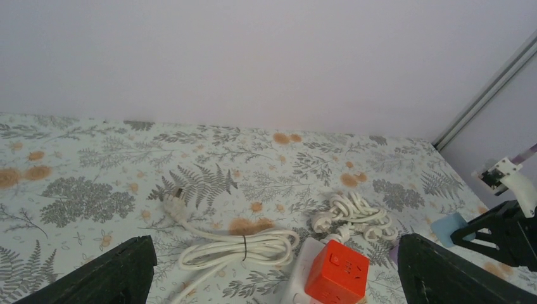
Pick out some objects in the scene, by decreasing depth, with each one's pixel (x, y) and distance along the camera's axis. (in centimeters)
white coiled cable: [373, 223]; 51.9 cm
white coiled cable: [271, 246]; 41.0 cm
white power strip: [295, 293]; 37.1 cm
red cube: [338, 274]; 34.3 cm

